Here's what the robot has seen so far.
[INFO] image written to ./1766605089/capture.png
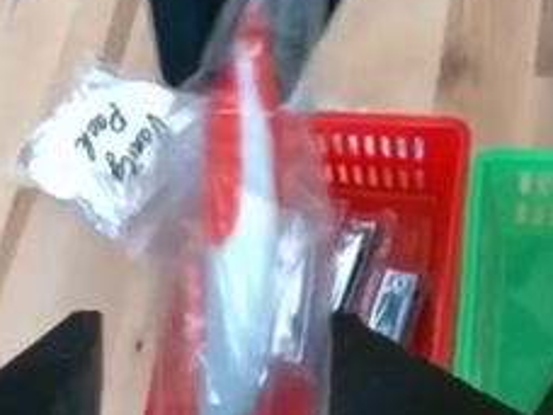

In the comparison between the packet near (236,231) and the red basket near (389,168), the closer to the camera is the packet.
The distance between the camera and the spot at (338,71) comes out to 427 mm.
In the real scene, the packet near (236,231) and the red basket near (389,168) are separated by 287 mm, point to point.
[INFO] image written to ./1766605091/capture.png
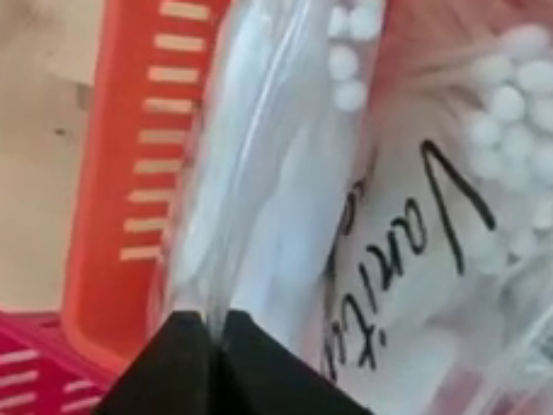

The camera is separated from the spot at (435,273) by 118 mm.
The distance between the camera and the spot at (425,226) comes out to 118 mm.
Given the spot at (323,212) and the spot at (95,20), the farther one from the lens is the spot at (95,20).
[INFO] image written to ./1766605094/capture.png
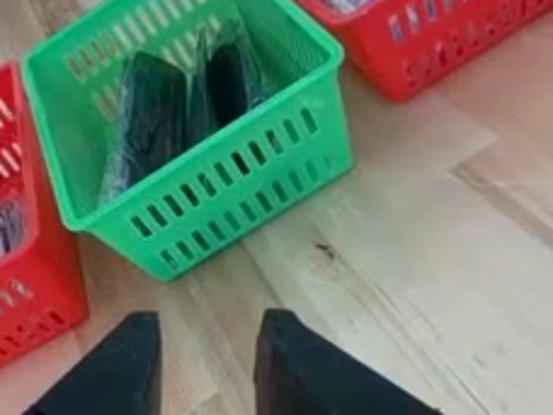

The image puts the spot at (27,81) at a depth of 354 mm.
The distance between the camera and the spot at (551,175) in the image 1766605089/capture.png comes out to 337 mm.
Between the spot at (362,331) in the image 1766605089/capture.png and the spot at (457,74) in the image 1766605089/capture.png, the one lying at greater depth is the spot at (457,74) in the image 1766605089/capture.png.
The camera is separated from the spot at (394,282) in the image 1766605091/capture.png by 122 mm.
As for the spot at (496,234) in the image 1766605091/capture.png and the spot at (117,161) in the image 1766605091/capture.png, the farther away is the spot at (117,161) in the image 1766605091/capture.png.
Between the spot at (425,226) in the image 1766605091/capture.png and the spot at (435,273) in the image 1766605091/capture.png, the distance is 7 mm.
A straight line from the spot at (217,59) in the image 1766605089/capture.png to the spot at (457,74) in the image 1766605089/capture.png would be 329 mm long.
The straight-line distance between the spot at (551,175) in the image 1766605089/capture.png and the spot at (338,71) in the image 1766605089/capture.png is 132 mm.
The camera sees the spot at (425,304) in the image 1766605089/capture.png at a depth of 368 mm.
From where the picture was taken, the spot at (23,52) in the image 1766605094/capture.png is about 514 mm away.
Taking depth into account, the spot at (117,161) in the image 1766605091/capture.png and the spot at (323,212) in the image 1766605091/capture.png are 63 mm apart.
